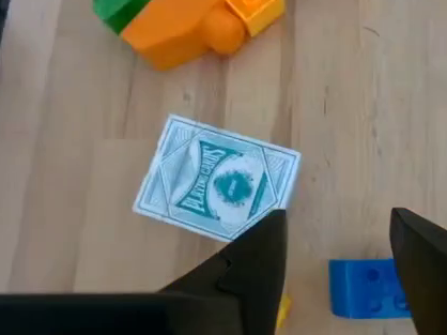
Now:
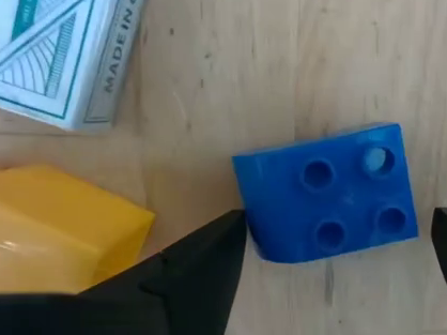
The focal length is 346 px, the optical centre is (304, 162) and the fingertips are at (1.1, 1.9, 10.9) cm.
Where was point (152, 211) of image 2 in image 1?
[289, 298]
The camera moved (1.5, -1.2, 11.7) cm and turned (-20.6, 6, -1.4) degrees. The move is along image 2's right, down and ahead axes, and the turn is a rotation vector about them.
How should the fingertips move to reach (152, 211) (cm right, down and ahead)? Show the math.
Same point in image 1: (289, 298)
Lens distortion: small
With the camera's turn undone = (289, 298) rotated by (20.6, -6, 1.4) degrees = (253, 167)
Parallax in x = 253 - 152 = 101 px
Pixels from centre = 253 - 304 = -51 px
Depth = (focal length * move right - pixels from centre * move ahead) / parallax = (346 * 1.5 - (-51) * 11.7) / 101 = (519 - (-596.7)) / 101 = 1115.7 / 101 = 11.0 cm
Right of the camera = (x - centre x) * depth / focal length = (152 - 304) * 11.0 / 346 = -4.8 cm
Down from the camera = (y - centre y) * depth / focal length = (211 - 162) * 11.0 / 346 = 1.6 cm
From the fingertips = (right, down, depth) - fingertips = (-4.8, 1.6, 11.0) - (1.1, 1.9, 10.9) = (-5.9, -0.3, 0.1) cm
Between the fingers? no
